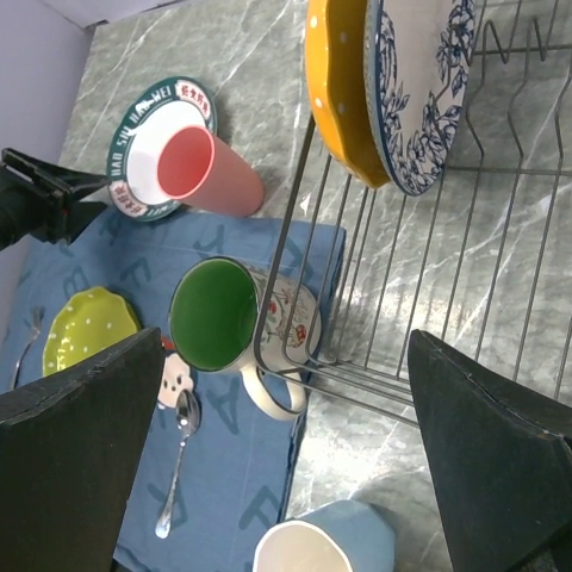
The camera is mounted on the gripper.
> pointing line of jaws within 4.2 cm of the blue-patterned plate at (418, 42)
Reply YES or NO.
NO
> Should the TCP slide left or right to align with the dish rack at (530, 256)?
right
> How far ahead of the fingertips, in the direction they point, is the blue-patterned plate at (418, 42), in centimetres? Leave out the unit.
28.1
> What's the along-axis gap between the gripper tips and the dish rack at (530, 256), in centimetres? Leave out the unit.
18.5
